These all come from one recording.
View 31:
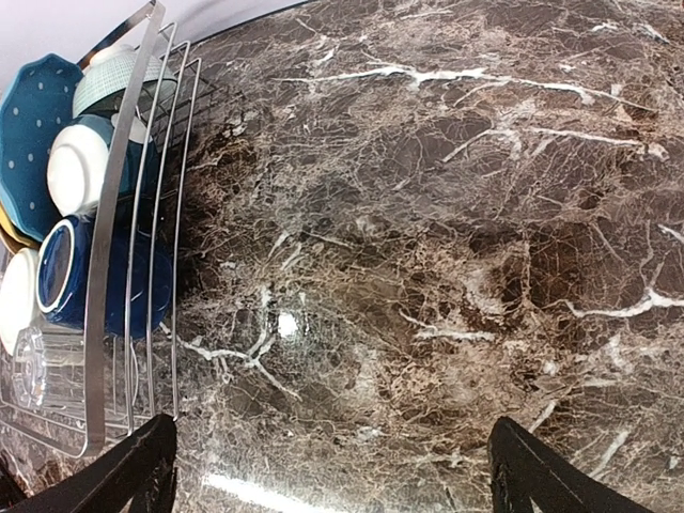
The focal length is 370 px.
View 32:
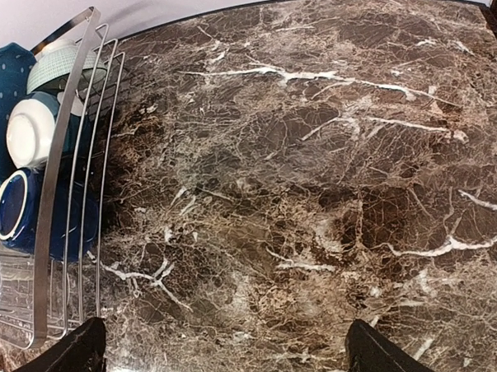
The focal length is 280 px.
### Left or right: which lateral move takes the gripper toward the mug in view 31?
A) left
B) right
A

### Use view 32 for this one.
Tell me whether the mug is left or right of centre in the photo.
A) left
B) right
A

